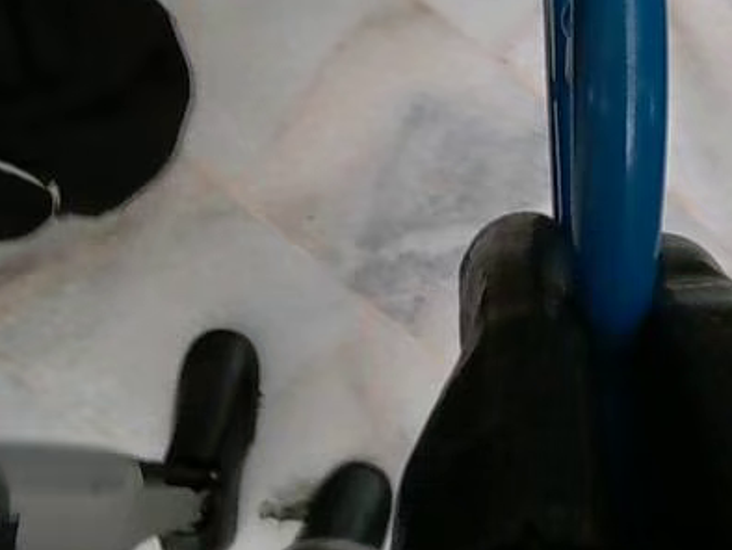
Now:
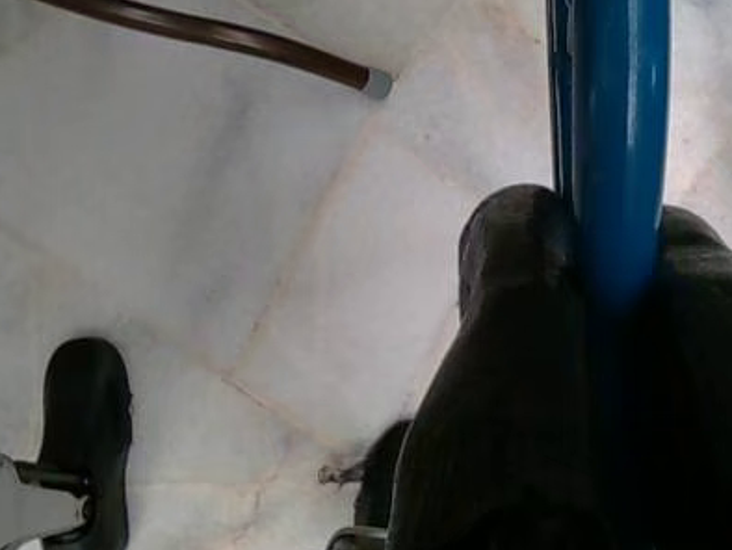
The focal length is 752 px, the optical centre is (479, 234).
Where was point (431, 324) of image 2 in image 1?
[315, 62]
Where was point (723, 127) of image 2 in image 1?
out of view
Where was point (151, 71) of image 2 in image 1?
out of view
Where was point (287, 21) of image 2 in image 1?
out of view
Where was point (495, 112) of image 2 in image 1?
out of view
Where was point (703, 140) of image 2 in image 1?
out of view
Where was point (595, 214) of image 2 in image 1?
on the gripper
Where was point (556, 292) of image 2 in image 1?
on the gripper
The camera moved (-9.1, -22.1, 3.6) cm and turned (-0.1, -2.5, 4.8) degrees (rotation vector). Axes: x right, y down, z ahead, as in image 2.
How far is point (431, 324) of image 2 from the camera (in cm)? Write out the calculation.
Same point in image 1: (315, 62)
Lens distortion: small
Corrected for the turn = (315, 62) rotated by (0.1, 2.5, -4.8) degrees = (335, 75)
Disparity in y = 75 − 324 = -249 px
Pixels from centre = 75 − 234 = -159 px
Depth = (focal length × move down − pixels from centre × move ahead) / disparity = (752 × (-22.1) − (-159) × 3.6) / (-249) = (-16619.2 − (-572.4)) / (-249) = -16046.8 / (-249) = 64.4 cm
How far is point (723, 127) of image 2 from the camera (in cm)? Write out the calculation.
Same point in image 1: out of view, so can't triangulate
Estimated depth ≈ 68.3 cm
